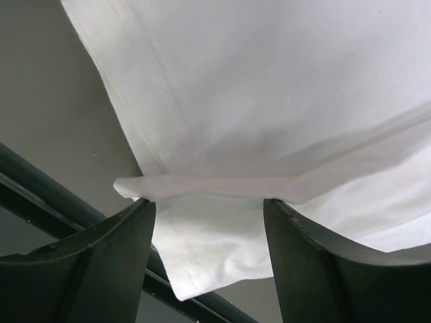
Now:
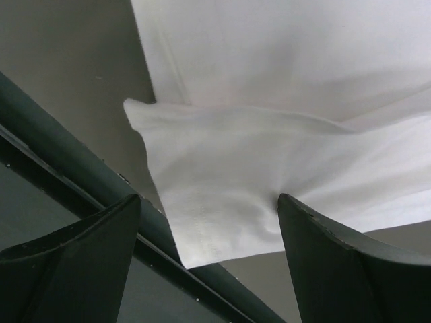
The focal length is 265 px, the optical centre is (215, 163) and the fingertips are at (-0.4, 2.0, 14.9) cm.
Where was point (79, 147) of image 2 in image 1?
[84, 202]
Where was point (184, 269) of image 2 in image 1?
[179, 300]
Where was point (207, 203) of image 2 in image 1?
[193, 249]
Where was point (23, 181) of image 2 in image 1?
[41, 231]
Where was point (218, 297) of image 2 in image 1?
[219, 317]
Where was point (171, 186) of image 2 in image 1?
[162, 235]
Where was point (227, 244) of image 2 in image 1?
[214, 279]
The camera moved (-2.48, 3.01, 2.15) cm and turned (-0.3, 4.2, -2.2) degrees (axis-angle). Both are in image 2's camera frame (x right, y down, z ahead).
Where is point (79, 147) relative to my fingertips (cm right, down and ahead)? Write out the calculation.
Match in image 1: (84, 202)
Lens distortion: small
Without the rotation = (84, 202) rotated by (0.3, -4.2, 2.2) degrees = (58, 196)
Parallax in y = 196 - 147 = 49 px
Pixels from centre = 196 - 163 = 33 px
Depth = (focal length · move down - pixels from centre · move ahead) / parallax = (265 · 3.01 - 33 · 2.15) / 49 = (797.65 - 70.95) / 49 = 726.7 / 49 = 14.8 cm
Right of the camera = (x - centre x) · depth / focal length = (79 - 215) · 14.8 / 265 = -7.6 cm
Down from the camera = (y - centre y) · depth / focal length = (147 - 163) · 14.8 / 265 = -0.9 cm
From the fingertips = (right, down, depth) - fingertips = (-7.6, -0.9, 14.8) - (-0.4, 2.0, 14.9) = (-7.2, -2.9, -0.1) cm
Between the fingers? no
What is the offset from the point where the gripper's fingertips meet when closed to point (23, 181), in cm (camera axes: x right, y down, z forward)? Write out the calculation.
Match in image 1: (41, 231)
Lens distortion: small
Without the rotation = (41, 231) rotated by (0.3, -4.2, 2.2) degrees = (9, 226)
Parallax in y = 226 - 181 = 45 px
Pixels from centre = 226 - 163 = 63 px
Depth = (focal length · move down - pixels from centre · move ahead) / parallax = (265 · 3.01 - 63 · 2.15) / 45 = (797.65 - 135.45) / 45 = 662.2 / 45 = 14.7 cm
Right of the camera = (x - centre x) · depth / focal length = (23 - 215) · 14.7 / 265 = -10.7 cm
Down from the camera = (y - centre y) · depth / focal length = (181 - 163) · 14.7 / 265 = 1.0 cm
From the fingertips = (right, down, depth) - fingertips = (-10.7, 1.0, 14.7) - (-0.4, 2.0, 14.9) = (-10.3, -1.0, -0.2) cm
Between the fingers? no
